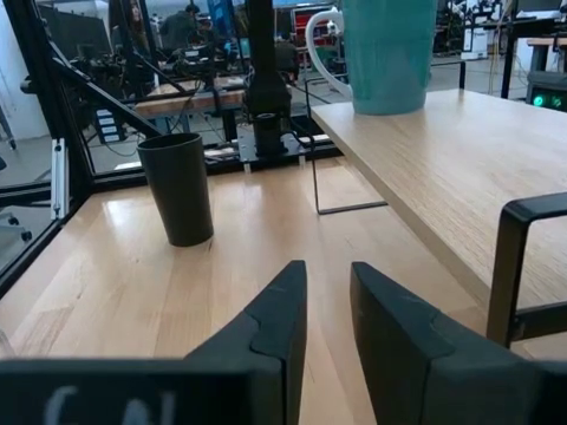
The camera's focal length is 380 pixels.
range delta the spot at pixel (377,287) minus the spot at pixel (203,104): -1666mm
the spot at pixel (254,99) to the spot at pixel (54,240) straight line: 381mm
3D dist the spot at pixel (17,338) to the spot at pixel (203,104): 1523mm
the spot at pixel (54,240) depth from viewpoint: 547mm
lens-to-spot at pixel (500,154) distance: 245mm
